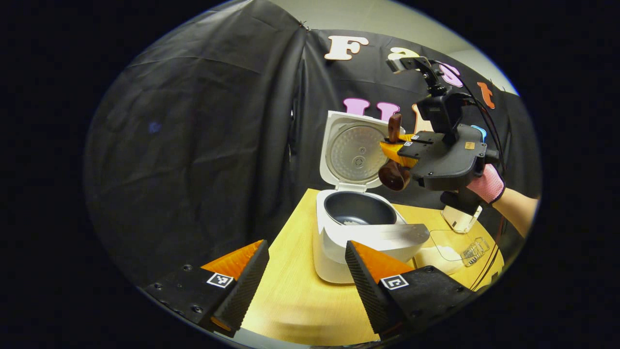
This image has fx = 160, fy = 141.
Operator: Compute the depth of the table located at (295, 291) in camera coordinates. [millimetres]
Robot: 250 mm
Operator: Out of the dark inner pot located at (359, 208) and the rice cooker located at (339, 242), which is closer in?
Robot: The rice cooker
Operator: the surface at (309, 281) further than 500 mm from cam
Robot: No
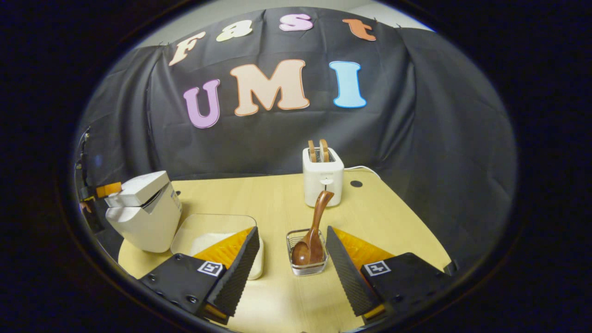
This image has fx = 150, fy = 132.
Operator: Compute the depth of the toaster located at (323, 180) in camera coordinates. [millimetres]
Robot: 426 mm
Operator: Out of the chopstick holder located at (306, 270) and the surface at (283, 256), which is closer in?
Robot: The chopstick holder located at (306, 270)
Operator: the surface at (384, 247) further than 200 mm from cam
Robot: Yes
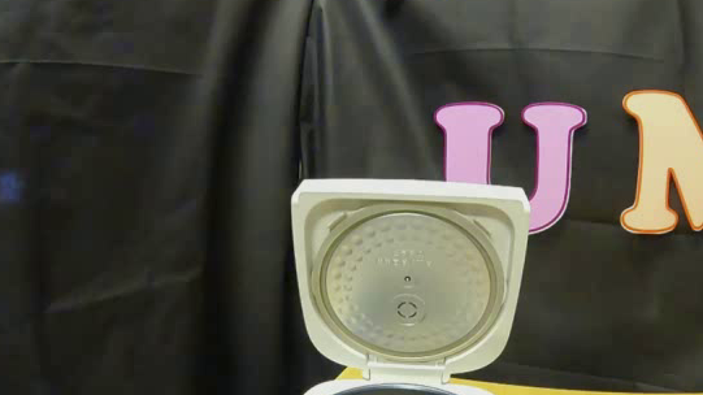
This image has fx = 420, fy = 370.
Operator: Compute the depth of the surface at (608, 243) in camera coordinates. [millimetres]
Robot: 640 mm
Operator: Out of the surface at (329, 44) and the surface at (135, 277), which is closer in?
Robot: The surface at (135, 277)
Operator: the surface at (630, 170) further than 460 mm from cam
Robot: Yes
